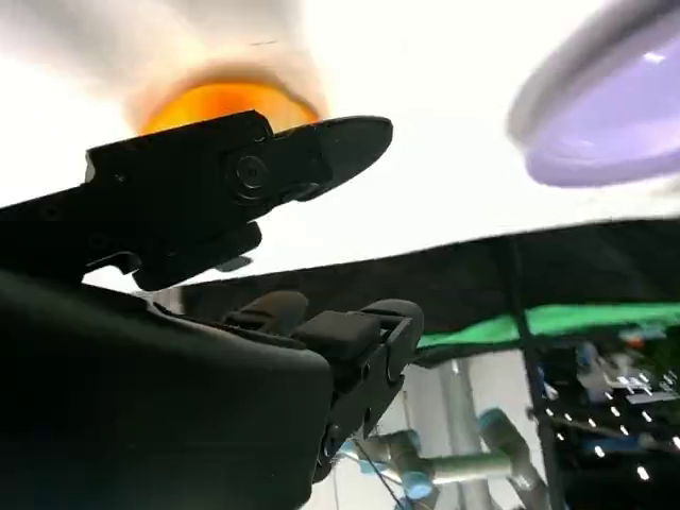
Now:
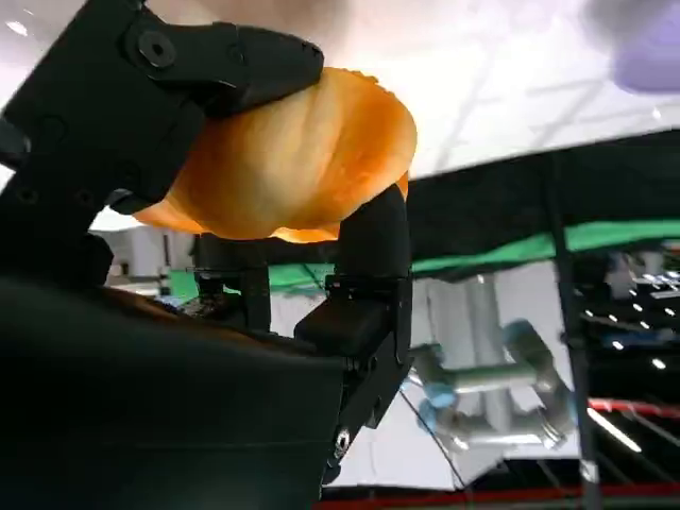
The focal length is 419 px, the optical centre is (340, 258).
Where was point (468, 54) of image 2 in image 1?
[426, 151]
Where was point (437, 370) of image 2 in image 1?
[414, 458]
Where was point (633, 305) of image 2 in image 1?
[611, 409]
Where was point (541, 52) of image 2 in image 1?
[476, 153]
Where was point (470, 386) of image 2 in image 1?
[446, 475]
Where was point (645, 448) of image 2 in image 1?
out of view
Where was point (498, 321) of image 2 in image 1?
[473, 412]
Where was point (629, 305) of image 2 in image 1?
[607, 409]
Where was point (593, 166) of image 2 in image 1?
[545, 256]
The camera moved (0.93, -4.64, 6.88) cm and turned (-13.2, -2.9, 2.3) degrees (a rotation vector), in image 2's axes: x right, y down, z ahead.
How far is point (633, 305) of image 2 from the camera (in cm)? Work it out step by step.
Same point in image 1: (611, 409)
Lens distortion: small
With the camera's turn undone = (611, 409) rotated by (13.2, 2.9, -2.3) degrees = (631, 299)
Parallax in y = 299 − 305 = -6 px, too small to triangulate
Depth ≈ 445.5 cm
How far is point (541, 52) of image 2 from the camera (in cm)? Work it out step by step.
Same point in image 1: (476, 153)
Lens distortion: small
With the camera's turn undone = (476, 153) rotated by (13.2, 2.9, -2.3) degrees = (507, 32)
Parallax in x = 507 − 541 = -34 px
Pixels from centre = 507 − 340 = 167 px
Depth = (focal length × move right − pixels from centre × move ahead) / parallax = (419 × 0.93 − 167 × 6.88) / (-34) = (389.67 − 1148.96) / (-34) = -759.29 / (-34) = 22.3 cm
